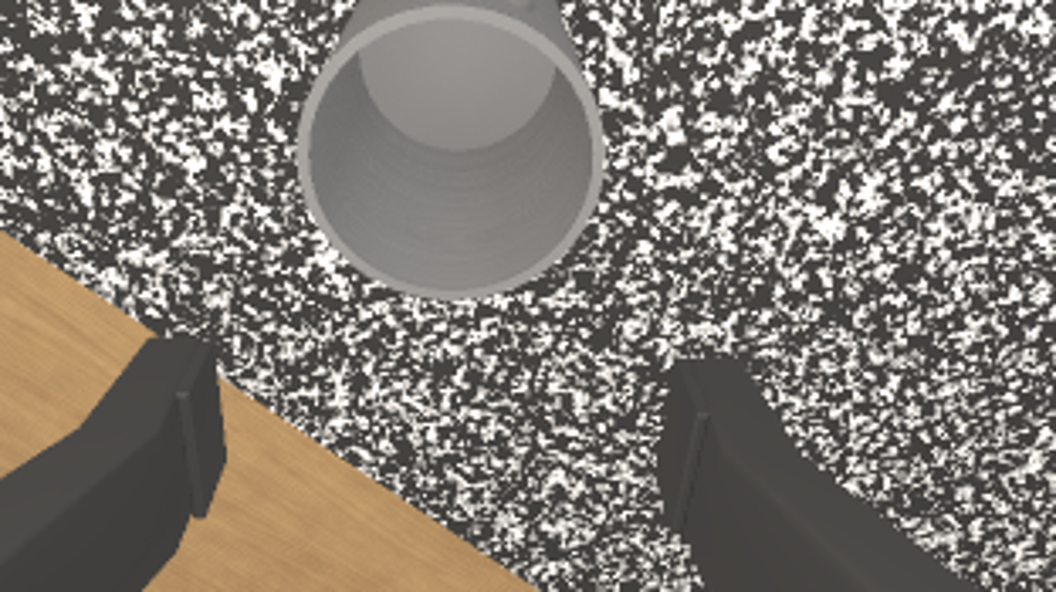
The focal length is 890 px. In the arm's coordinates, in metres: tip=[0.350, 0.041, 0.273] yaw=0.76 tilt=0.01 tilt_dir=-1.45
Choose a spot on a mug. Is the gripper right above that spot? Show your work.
Mug: pixel (458, 109)
Where the gripper would land: (462, 54)
Offset right in the image ~ -0.001 m
Offset up in the image ~ -0.020 m
Image right, in the arm's axes = (cos(yaw), sin(yaw)) = (cos(0.76), sin(0.76)) = (0.725, 0.689)
Image up, in the arm's axes = (-sin(yaw), cos(yaw)) = (-0.689, 0.725)
Move = offset right * image right + offset up * image up = -0.001 * (0.725, 0.689) + (-0.020) * (-0.689, 0.725) = (0.013, -0.015) m
New position = tip + move = (0.350, 0.041) + (0.013, -0.015) = (0.363, 0.026) m
Distance to move = sqrt(0.013**2 + (-0.015)**2) = 0.01985 m
Lined up (within 0.02 m)? 0.01985 < 0.02, so yes
